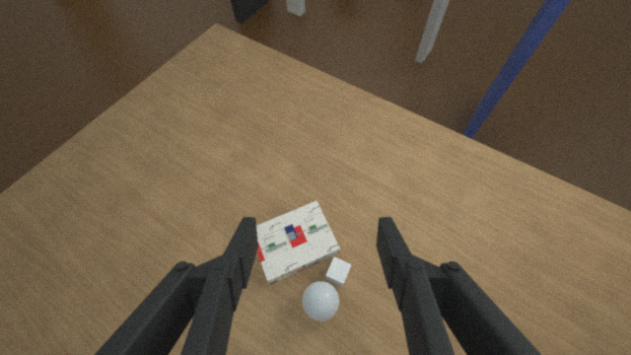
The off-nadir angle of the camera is 29 degrees.
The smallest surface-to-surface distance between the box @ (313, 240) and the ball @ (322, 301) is 3.2 centimetres.
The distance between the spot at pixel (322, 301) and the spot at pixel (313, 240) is 10.4 centimetres.
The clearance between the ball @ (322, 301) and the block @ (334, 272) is 0.9 centimetres.
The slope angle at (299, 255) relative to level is 0 degrees.
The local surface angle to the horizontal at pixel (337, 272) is 0 degrees.
